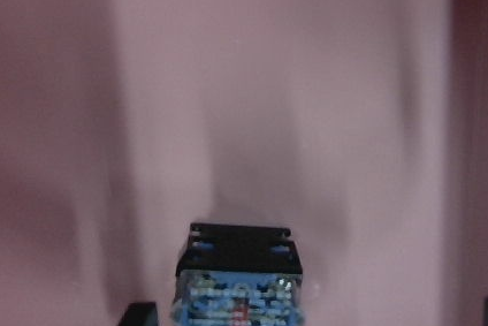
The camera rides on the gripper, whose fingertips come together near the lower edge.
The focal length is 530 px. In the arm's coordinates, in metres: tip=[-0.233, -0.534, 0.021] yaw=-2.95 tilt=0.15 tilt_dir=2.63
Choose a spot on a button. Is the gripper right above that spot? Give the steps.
Button: pixel (241, 313)
Where the gripper would land: (308, 285)
Offset right in the picture ≈ -0.024 m
Offset up in the picture ≈ 0.009 m (measured in the arm's xy plane; from this camera angle, the point appears below the landing spot)
Picture right, in the arm's axes = (cos(yaw), sin(yaw)) = (cos(-2.95), sin(-2.95)) = (-0.982, -0.190)
Picture up, in the arm's axes = (-sin(yaw), cos(yaw)) = (0.190, -0.982)
Move = offset right · picture right + offset up · picture up = -0.024 · (-0.982, -0.190) + 0.009 · (0.190, -0.982) = (0.025, -0.004) m
Goal = tip + move = (-0.233, -0.534) + (0.025, -0.004) = (-0.208, -0.538) m
Distance to move = √(0.025² + (-0.004)²) = 0.025 m
Lined up (within 0.02 m)? 0.025 ≥ 0.02, so no
